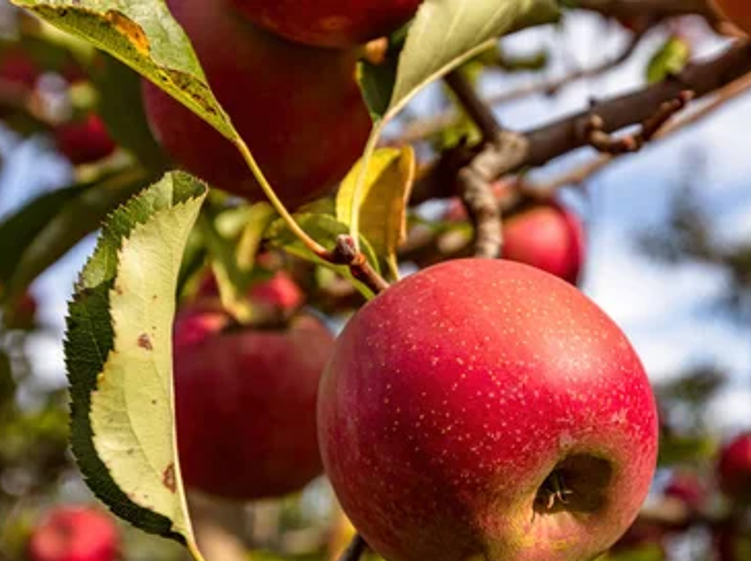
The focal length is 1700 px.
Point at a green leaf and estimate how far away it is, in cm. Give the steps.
Location: (130, 358)
Edges: (126, 518), (147, 190)
Apparent size = sqrt((147 - 126)^2 + (518 - 190)^2) = 329 px
True size: about 7.2 cm
Depth = focal length * true size / apparent size = 1700 * 7.2 / 329 = 37.2 cm
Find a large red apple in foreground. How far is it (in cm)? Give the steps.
Location: (488, 428)
Edges: (361, 313), (612, 543)
Apparent size = sqrt((612 - 361)^2 + (543 - 313)^2) = 340 px
True size: about 7.6 cm
Depth = focal length * true size / apparent size = 1700 * 7.6 / 340 = 38.0 cm
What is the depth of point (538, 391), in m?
0.376
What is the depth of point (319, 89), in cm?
45.8
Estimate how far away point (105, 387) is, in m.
0.366
